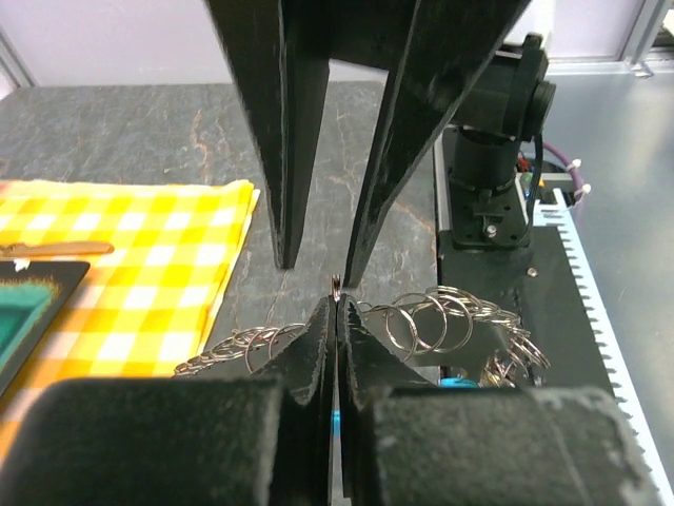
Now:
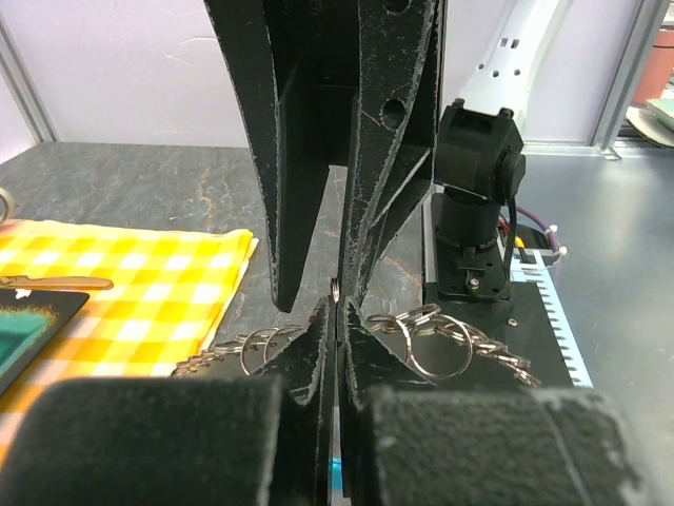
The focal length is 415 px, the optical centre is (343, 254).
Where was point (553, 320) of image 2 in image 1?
[574, 268]
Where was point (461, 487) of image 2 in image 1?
on the gripper
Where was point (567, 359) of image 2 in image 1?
[588, 310]
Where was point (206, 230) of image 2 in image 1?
[204, 182]
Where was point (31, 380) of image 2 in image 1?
[43, 354]
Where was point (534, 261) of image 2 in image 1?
[554, 202]
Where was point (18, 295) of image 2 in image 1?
[17, 267]
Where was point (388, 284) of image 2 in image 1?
[399, 234]
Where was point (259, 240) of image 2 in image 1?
[261, 191]
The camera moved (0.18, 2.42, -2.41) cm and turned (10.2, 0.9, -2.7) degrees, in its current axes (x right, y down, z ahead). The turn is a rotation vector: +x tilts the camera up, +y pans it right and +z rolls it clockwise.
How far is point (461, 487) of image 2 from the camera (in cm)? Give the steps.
Match in image 1: it moves with the camera, so can't triangulate
Estimated depth: about 2.9 cm
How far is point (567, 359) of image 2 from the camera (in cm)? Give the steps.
Match in image 1: (588, 310)
Lens distortion: small
Corrected for the turn = (588, 310) rotated by (-10.2, -0.9, 2.7) degrees = (585, 399)
Shift in y = 399 - 359 = 40 px
Pixels from centre = 399 - 254 = 145 px
Depth = (focal length * move down - pixels from centre * move ahead) / shift = (415 * 2.42 - 145 * (-2.41)) / 40 = (1004.3 - (-349.45)) / 40 = 1353.75 / 40 = 33.8 cm
